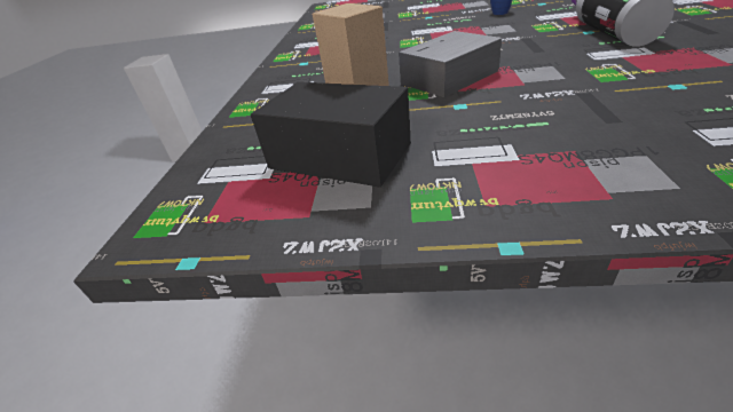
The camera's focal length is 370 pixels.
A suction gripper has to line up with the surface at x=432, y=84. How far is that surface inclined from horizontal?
90°
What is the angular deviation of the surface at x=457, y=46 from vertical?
90°
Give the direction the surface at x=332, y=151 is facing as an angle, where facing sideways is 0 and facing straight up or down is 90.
0°
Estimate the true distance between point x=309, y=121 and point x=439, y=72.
0.207 m
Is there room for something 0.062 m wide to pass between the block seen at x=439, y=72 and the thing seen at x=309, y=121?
yep
